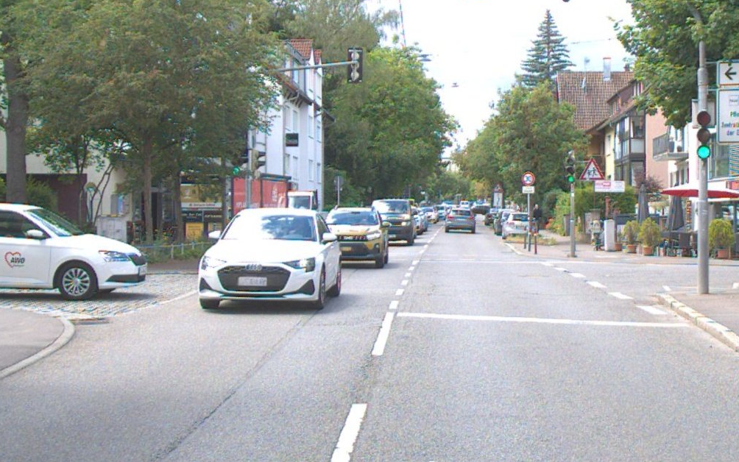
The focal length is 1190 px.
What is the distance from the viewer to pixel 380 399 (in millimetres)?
9626

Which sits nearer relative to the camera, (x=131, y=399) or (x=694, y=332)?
(x=131, y=399)

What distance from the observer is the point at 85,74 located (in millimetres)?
29761

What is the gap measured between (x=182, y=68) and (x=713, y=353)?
17.6 m

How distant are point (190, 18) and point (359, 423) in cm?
2686

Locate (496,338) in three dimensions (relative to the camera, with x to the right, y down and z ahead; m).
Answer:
(1.55, 1.24, 14.44)

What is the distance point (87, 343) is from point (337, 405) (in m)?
5.47

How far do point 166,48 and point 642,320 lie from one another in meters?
15.6

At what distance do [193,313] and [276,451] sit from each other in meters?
9.86

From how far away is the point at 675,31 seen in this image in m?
21.2

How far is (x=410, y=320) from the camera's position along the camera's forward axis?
52.6ft

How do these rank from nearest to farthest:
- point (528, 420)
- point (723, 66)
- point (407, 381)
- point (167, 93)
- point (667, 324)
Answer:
point (528, 420), point (407, 381), point (667, 324), point (723, 66), point (167, 93)

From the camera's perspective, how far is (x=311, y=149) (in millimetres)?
75166

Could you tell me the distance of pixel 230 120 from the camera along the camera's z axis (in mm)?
30302

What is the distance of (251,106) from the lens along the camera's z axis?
32462 mm

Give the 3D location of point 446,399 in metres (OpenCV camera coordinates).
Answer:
(0.63, 1.31, 9.71)

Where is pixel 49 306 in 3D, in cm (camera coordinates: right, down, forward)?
(-488, 110, 1879)

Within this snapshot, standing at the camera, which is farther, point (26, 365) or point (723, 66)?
point (723, 66)

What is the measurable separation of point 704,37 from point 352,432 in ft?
45.1

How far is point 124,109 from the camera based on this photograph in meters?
29.0

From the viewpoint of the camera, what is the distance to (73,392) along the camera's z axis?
1040cm

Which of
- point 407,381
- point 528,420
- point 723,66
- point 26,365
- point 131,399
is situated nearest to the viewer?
point 528,420

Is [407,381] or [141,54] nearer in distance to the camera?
[407,381]
